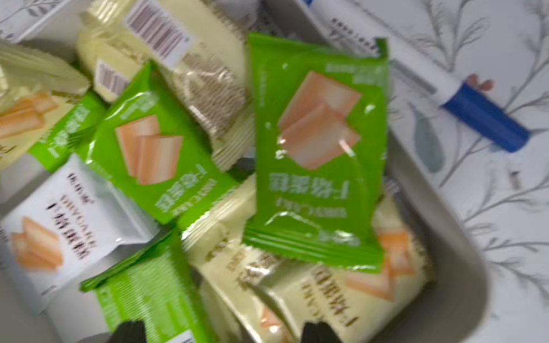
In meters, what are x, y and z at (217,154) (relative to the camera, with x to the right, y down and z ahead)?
(-0.024, -0.007, 0.150)

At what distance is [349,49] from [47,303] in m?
0.201

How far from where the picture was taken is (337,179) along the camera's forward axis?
135 mm

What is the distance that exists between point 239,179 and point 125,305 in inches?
2.88

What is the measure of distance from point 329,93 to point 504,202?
0.125m

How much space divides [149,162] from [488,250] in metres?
0.169

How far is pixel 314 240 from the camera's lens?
0.144m

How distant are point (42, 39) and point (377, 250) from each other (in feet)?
0.528

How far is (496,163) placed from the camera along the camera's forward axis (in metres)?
0.201

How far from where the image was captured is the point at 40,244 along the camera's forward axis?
0.173 meters

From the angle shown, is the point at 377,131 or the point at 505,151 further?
the point at 505,151

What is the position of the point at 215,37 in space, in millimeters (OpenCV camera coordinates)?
(-23, -47, 135)

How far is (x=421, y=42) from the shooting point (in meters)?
0.199

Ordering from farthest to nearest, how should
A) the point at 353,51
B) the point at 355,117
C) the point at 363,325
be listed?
the point at 353,51
the point at 363,325
the point at 355,117

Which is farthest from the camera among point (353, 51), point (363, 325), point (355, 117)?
point (353, 51)

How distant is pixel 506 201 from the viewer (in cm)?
20.1

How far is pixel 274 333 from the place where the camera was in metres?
0.179

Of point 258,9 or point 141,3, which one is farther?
point 258,9

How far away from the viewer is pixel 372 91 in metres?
0.124

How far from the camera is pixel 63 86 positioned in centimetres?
16.0

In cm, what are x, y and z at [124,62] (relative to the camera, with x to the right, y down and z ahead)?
(-7.0, -4.8, 16.2)

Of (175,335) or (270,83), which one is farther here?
(175,335)

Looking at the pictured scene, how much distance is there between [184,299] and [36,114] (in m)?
0.104
